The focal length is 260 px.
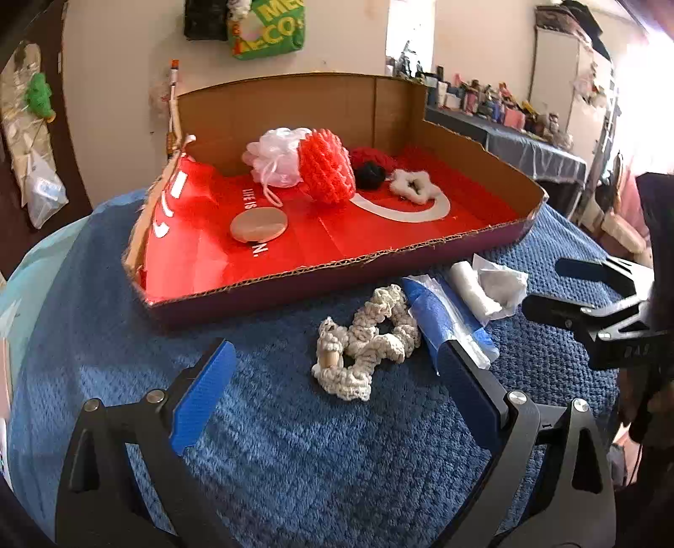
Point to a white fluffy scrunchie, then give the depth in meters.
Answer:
[413,185], 0.310 meters

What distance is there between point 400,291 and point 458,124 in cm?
101.5

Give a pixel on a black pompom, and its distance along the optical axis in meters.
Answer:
[368,174], 0.290 meters

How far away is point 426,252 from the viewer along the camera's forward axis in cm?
17.2

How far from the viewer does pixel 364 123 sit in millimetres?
354

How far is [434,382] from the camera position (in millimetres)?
137

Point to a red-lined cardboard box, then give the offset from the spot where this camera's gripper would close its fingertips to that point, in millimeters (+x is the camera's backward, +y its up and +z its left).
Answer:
(484, 155), offset (-130, 175, -185)

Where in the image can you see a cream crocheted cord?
[366,337]

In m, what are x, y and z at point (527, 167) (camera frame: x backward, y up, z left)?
(-0.880, 0.462, -0.881)

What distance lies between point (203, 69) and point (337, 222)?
1188mm

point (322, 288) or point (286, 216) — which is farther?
point (286, 216)

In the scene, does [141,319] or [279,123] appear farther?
[279,123]

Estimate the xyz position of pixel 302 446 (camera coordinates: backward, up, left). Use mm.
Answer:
(-109, -90, 16)

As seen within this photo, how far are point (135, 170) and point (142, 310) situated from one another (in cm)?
135.1

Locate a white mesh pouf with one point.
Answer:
[276,158]

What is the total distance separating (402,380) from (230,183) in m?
0.311

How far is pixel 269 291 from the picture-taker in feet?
0.484

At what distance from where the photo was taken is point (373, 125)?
360 millimetres

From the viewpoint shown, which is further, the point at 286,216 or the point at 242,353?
the point at 286,216

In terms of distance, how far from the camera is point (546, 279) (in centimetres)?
20.2

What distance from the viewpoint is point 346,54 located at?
0.962 m

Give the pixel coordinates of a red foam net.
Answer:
(326, 167)

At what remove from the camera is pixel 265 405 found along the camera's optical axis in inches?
4.92
